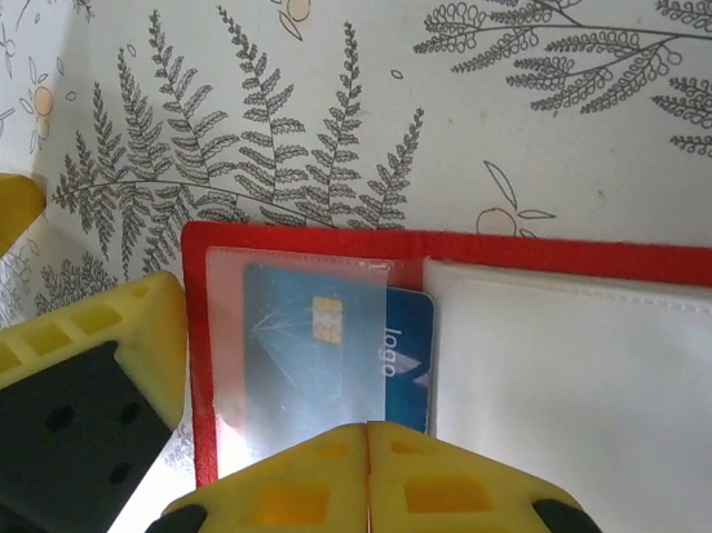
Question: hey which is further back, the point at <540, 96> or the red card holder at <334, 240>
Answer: the red card holder at <334, 240>

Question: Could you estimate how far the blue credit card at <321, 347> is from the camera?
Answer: 13.1 centimetres

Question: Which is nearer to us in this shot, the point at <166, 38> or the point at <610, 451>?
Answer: the point at <610, 451>

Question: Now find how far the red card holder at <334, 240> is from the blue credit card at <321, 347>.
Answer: 2.8 centimetres

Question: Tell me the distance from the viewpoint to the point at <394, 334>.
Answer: 11.8 centimetres

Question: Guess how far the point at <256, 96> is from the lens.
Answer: 13.6 centimetres

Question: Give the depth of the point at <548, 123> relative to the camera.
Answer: 9.7 centimetres

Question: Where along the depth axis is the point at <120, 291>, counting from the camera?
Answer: 13.5 centimetres

